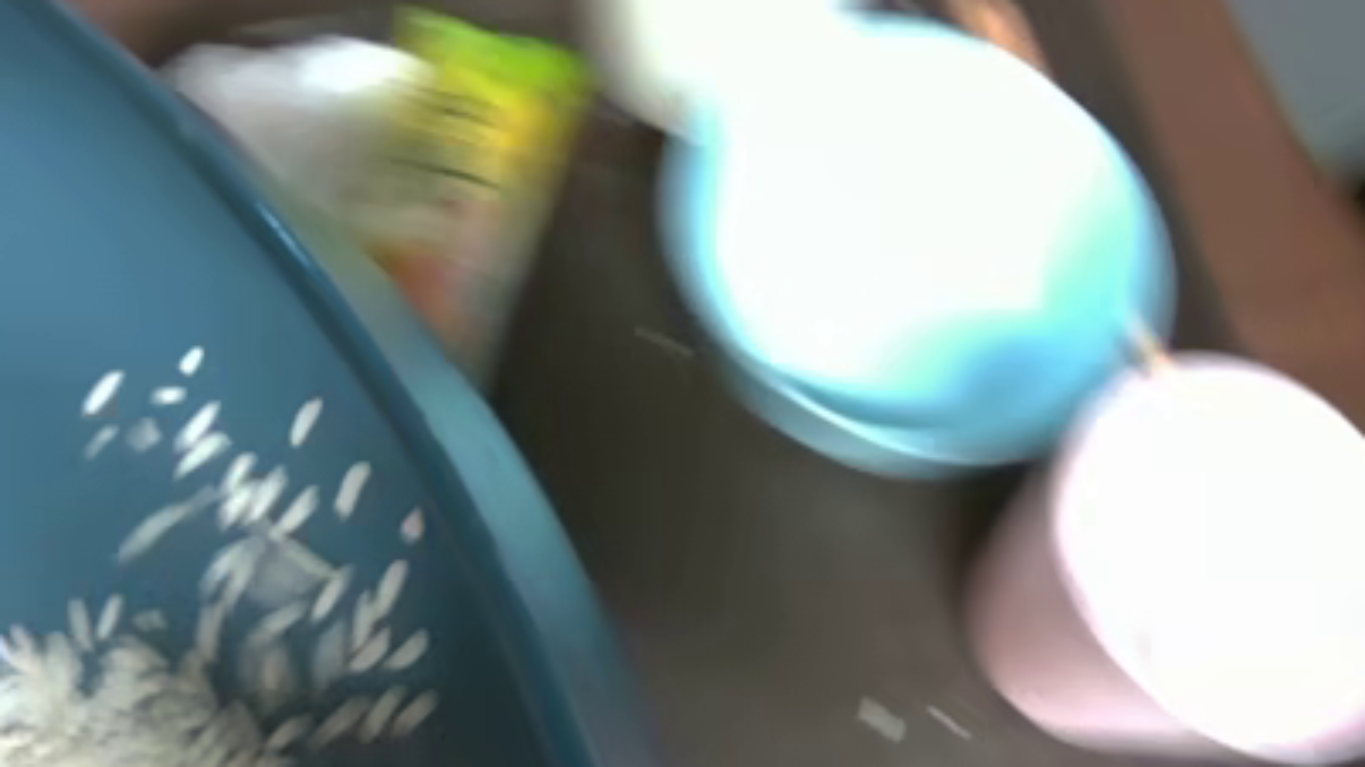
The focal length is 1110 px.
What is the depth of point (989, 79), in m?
0.29
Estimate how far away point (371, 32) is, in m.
0.33
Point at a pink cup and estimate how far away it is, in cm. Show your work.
Location: (1210, 609)
Endpoints: (1200, 752), (1230, 356)
Size in the image = √((1230 - 1200)² + (752 - 356)²) = 397 px
Real size ≈ 8.2 cm
Depth = focal length · real size / size in the image = 1110 · 8.2 / 397 = 22.9 cm
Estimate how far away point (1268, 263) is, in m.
0.34
